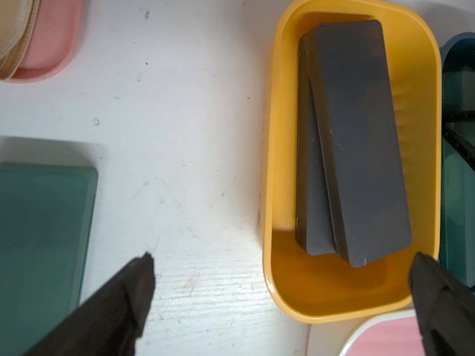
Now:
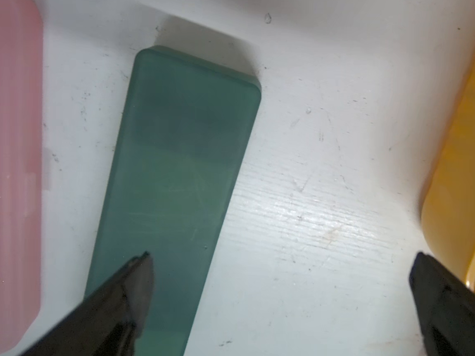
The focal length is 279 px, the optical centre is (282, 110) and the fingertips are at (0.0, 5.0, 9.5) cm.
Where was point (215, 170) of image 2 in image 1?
[60, 255]
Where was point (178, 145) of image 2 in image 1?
[19, 242]
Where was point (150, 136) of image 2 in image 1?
out of view
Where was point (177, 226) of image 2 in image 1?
[27, 319]
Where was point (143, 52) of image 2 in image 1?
out of view
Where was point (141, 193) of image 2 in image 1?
out of view
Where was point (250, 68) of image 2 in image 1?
[87, 161]
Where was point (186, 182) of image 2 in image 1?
[31, 273]
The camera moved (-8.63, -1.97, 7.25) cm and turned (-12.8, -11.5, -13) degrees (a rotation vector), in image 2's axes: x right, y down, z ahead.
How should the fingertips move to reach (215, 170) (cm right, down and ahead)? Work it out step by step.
Same point in image 1: (60, 255)
Lens distortion: small
Without the rotation = (60, 255) rotated by (12.8, 11.5, 13) degrees = (135, 134)
Disparity in x = 135 - 215 = -80 px
Pixels from centre = 135 - 282 = -147 px
Depth = (focal length * move right - pixels from centre * move ahead) / disparity = (279 * (-8.63) - (-147) * 7.25) / (-80) = (-2407.77 - (-1065.75)) / (-80) = -1342.02 / (-80) = 16.8 cm
Right of the camera ~ -4.1 cm
Down from the camera ~ 3.4 cm
Offset = (right, down, depth) - fingertips = (-4.1, 3.4, 16.8) - (0.0, 5.0, 9.5) = (-4.1, -1.6, 7.3) cm
Between the fingers? no
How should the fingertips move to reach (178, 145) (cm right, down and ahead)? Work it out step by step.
Same point in image 1: (19, 242)
Lens distortion: small
Without the rotation = (19, 242) rotated by (12.8, 11.5, 13) degrees = (107, 115)
Disparity in x = 107 - 178 = -71 px
Pixels from centre = 107 - 282 = -175 px
Depth = (focal length * move right - pixels from centre * move ahead) / disparity = (279 * (-8.63) - (-175) * 7.25) / (-71) = (-2407.77 - (-1268.75)) / (-71) = -1139.02 / (-71) = 16.0 cm
Right of the camera = (x - centre x) * depth / focal length = (178 - 282) * 16.0 / 279 = -6.0 cm
Down from the camera = (y - centre y) * depth / focal length = (145 - 110) * 16.0 / 279 = 2.0 cm
Offset = (right, down, depth) - fingertips = (-6.0, 2.0, 16.0) - (0.0, 5.0, 9.5) = (-6.0, -3.0, 6.5) cm
Between the fingers? no
